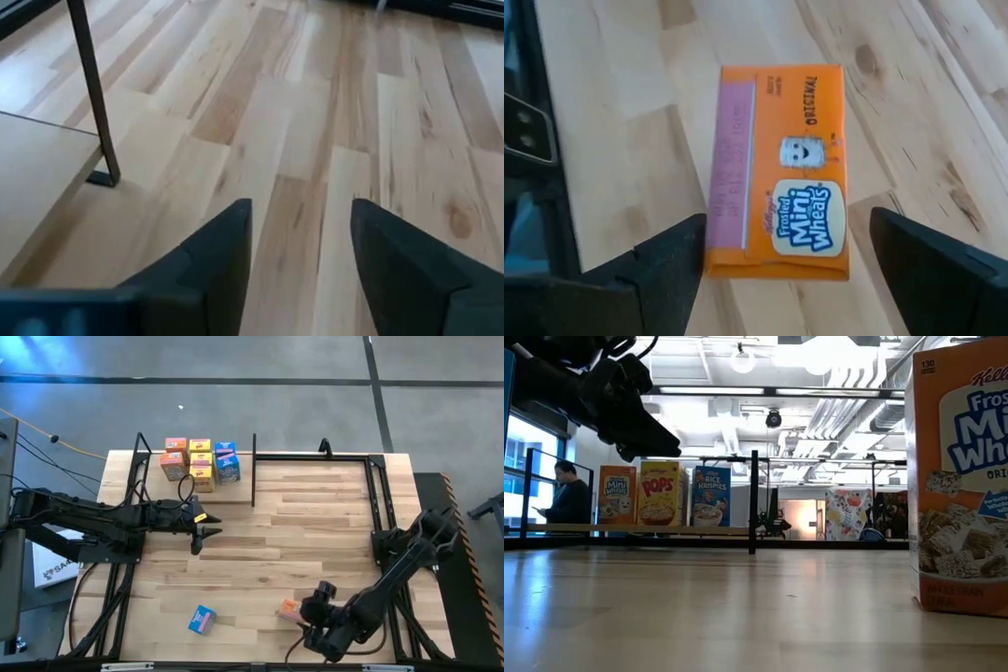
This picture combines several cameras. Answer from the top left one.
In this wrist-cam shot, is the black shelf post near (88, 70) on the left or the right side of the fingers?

Hmm, left.

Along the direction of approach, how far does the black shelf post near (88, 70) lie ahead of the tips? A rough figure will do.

5 in in the pointing direction.

